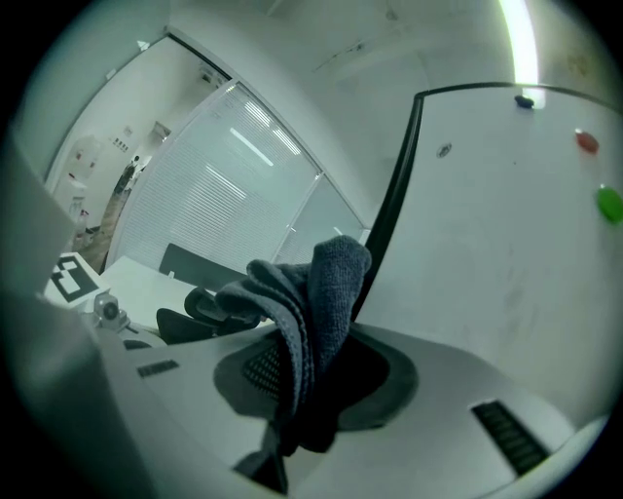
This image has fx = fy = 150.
Which one is more in the foreground, the spot at (249,242) or the spot at (332,123)? Tell me briefly.
I'd say the spot at (249,242).
between the spot at (386,180) and the spot at (242,226) which is further from camera
Tell me briefly.
Looks like the spot at (386,180).
Tell me how far into the scene the spot at (198,329) sits, measured from the camera. Round it. Tell me briefly.
It's about 43 centimetres away.
From where this photo was taken, how far away is the spot at (327,361)? Round it. Tell me briefly.
Roughly 7 centimetres from the viewpoint.
Now find how far the spot at (242,226) is from the spot at (327,361). Round it. Tell me briefly.
It's about 132 centimetres.
distance camera the spot at (258,158)
Round it. Tell me briefly.
Estimated at 111 centimetres.
